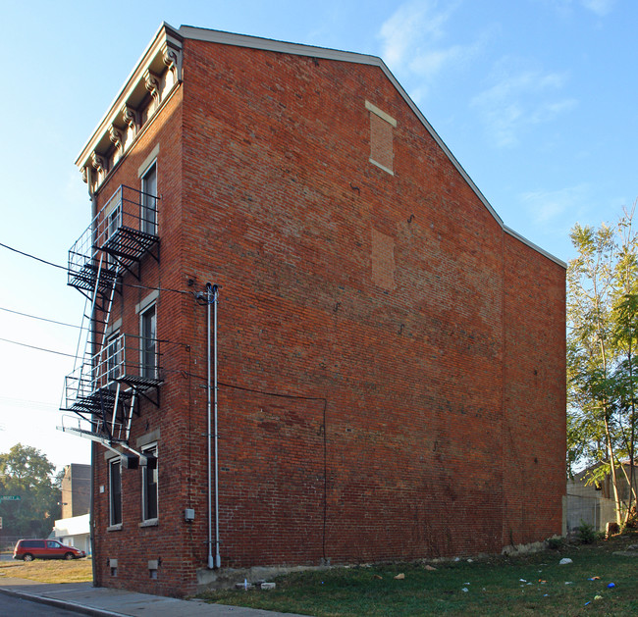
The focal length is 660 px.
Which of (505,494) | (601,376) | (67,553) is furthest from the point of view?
(67,553)

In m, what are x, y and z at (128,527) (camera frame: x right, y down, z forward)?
(-4.59, 5.27, 15.88)

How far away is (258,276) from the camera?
15742 millimetres

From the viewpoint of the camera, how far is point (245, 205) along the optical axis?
1584 centimetres

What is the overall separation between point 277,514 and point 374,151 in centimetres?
1104

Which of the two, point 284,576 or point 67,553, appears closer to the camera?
point 284,576

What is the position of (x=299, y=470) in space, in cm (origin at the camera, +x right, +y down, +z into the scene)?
(-45, 381, 1552)

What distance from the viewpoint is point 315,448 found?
52.6 feet

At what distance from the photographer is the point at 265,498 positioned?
48.0 feet

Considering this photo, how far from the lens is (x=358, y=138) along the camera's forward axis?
64.0ft

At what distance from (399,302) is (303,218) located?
4323 millimetres

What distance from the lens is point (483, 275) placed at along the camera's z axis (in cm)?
2338

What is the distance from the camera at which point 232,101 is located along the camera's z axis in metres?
16.1

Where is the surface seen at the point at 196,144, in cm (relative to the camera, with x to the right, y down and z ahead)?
(-280, -376, 1515)

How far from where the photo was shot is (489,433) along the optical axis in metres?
22.0

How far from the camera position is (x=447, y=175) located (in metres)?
22.9

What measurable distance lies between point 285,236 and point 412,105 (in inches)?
330

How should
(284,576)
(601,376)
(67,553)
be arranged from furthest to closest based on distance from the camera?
(67,553)
(601,376)
(284,576)

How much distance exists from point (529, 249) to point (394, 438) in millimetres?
11860

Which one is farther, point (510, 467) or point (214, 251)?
point (510, 467)

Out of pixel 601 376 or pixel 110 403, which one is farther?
pixel 601 376

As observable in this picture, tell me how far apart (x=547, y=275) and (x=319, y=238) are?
43.8 feet

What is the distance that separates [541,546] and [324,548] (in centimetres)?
1144
